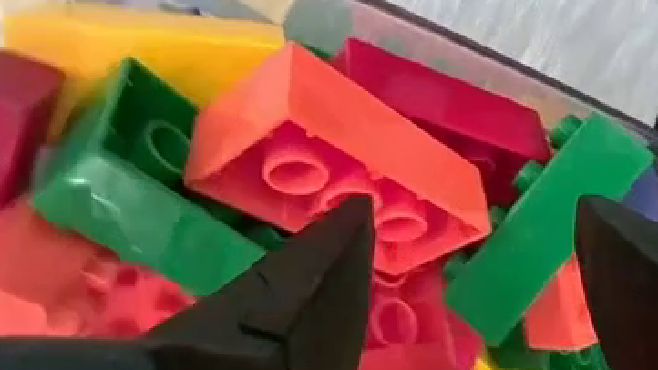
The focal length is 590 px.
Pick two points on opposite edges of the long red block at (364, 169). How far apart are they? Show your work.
Physical span ~ 6.9 cm
Opposite edges: (213, 104), (489, 223)
Span in pixels = sqrt((489 - 213)**2 + (223 - 104)**2) = 301 px
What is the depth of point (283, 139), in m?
0.116
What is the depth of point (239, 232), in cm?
13.1
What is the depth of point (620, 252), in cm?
8.3
